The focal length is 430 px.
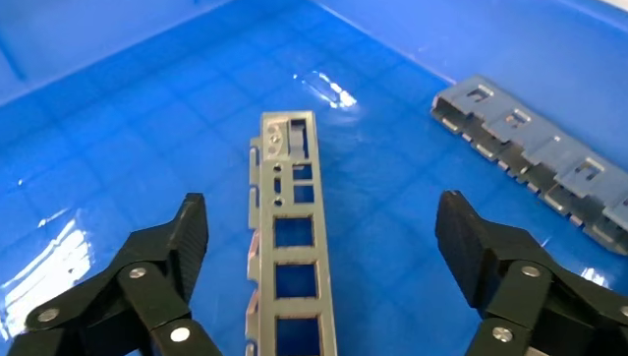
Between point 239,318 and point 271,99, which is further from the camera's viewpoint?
point 271,99

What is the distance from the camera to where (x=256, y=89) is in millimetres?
258

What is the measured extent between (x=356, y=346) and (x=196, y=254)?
0.244 ft

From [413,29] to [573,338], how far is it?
21.0 cm

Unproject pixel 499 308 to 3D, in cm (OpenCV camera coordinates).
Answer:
(4.2, 3.0, 9.8)

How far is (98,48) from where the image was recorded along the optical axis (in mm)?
268

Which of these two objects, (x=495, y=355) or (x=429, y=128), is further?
(x=429, y=128)

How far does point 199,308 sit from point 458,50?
19.9 centimetres

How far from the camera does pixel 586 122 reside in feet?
0.712

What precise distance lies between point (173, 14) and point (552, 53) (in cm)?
23.1

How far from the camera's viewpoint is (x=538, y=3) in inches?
8.19

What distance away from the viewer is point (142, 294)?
0.328 ft

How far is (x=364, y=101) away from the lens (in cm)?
25.4

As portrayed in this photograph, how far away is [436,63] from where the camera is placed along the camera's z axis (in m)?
0.267

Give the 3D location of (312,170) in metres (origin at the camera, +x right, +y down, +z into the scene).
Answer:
(-0.001, -0.003, 0.188)

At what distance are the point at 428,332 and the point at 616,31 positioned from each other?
0.152 meters

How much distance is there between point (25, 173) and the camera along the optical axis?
214mm

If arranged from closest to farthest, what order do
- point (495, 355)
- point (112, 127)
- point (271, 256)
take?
1. point (495, 355)
2. point (271, 256)
3. point (112, 127)

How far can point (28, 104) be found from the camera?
245 mm

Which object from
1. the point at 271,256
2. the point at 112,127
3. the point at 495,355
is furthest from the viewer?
the point at 112,127

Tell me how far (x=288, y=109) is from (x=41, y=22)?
148 mm

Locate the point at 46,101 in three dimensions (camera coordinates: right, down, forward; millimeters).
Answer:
(-158, -45, 246)
